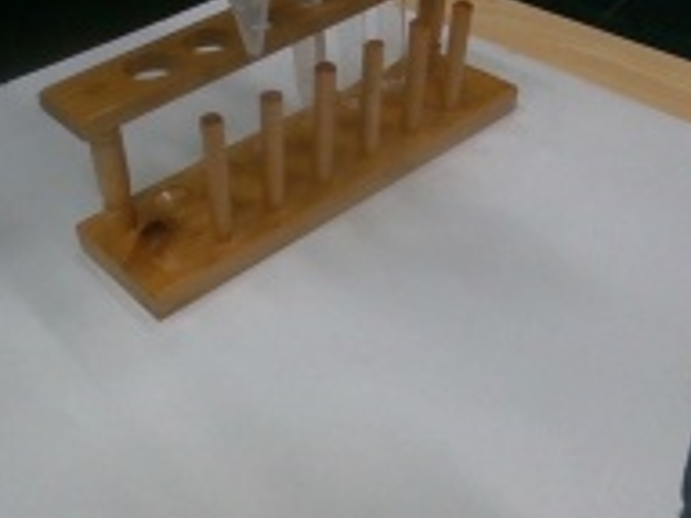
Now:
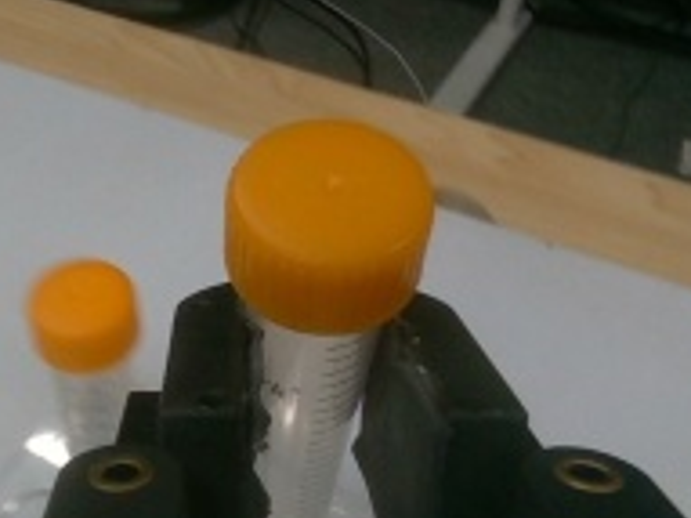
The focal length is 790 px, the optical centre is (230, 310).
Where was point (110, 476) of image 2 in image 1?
on the gripper
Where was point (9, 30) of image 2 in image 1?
[647, 85]
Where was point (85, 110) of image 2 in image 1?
out of view
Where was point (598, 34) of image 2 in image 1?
out of view
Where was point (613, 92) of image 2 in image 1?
out of view
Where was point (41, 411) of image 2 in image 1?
out of view
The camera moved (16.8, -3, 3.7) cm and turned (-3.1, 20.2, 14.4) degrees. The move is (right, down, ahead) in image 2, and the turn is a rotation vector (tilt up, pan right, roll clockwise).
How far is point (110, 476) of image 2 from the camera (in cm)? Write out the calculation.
In image 1: it moves with the camera, so can't triangulate
Estimated depth ≈ 7.0 cm
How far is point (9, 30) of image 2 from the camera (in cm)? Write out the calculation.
In image 1: (647, 85)
Lens distortion: small
Corrected for the turn = (647, 85) rotated by (3.1, -20.2, -14.4) degrees = (277, 6)
Disparity in x = 277 - 9 = 268 px
Pixels from centre = 277 - 230 = 47 px
Depth = (focal length * move right - pixels from centre * move ahead) / disparity = (790 * 16.8 - 47 * 3.7) / 268 = (13272 - 173.9) / 268 = 13098.1 / 268 = 48.9 cm
